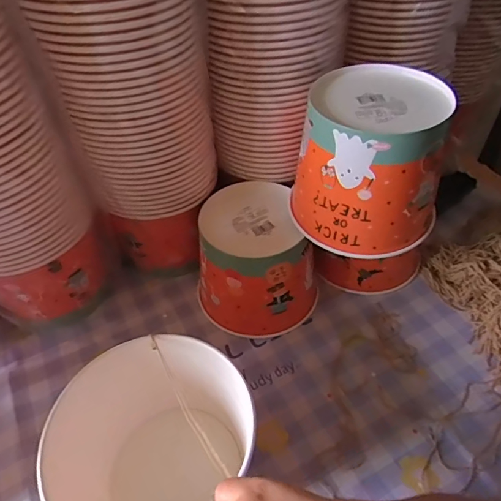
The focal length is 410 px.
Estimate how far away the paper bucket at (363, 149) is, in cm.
41.7
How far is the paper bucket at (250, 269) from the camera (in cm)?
51.3
